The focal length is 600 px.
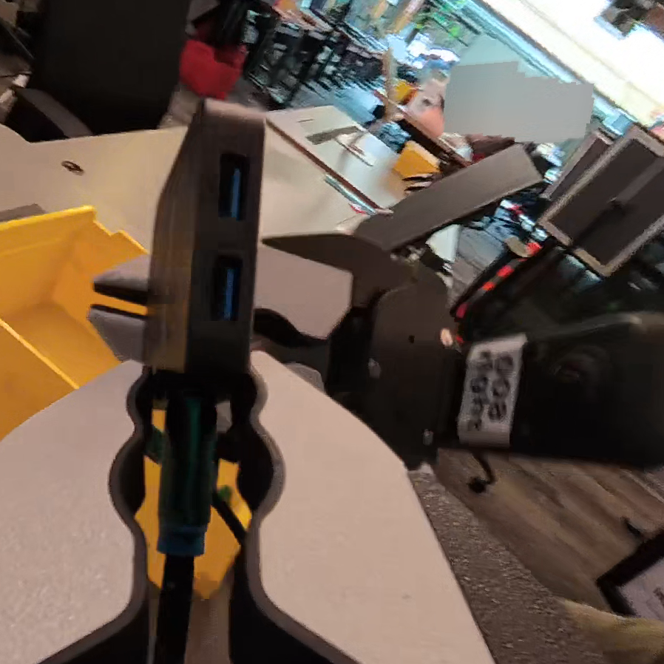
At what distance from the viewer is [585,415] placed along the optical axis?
199 mm

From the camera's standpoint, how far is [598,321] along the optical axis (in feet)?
0.676

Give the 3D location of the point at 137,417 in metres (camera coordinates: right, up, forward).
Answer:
(-0.035, -0.015, 0.100)

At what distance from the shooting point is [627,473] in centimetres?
423.1

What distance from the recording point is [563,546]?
2778 mm

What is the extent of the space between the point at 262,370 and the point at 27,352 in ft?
0.929

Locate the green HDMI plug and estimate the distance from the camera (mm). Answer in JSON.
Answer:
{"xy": [186, 455], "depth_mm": 117}

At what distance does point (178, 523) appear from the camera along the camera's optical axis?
116 mm

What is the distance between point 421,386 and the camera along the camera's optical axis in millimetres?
244

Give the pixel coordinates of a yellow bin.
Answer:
(14,309)

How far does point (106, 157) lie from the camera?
98.7 cm

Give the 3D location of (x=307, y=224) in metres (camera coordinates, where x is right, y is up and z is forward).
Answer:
(-0.073, 0.237, 1.423)

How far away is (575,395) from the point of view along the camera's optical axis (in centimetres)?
20.4
